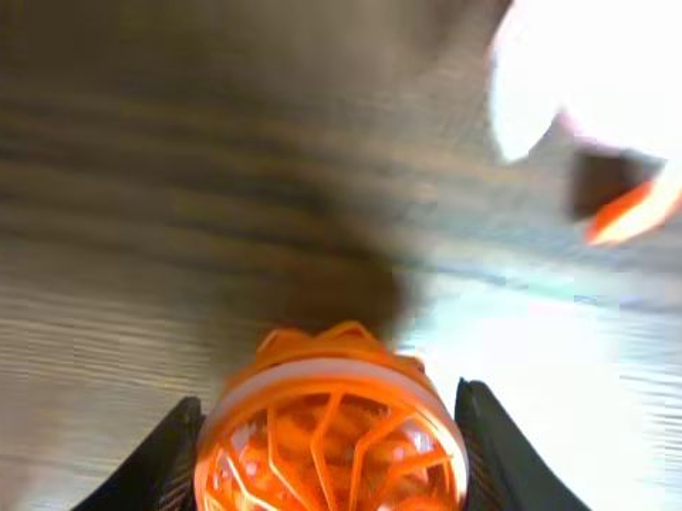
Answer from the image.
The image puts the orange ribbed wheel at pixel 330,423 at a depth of 7.9 centimeters.
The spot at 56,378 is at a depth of 11.8 centimeters.
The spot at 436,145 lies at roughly 10.6 centimeters from the camera.
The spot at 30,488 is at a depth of 12.9 centimeters.
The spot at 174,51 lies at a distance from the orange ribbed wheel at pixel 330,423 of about 8.3 centimeters.
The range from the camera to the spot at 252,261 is 11.1 centimeters.
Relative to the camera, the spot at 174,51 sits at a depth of 9.7 centimeters.
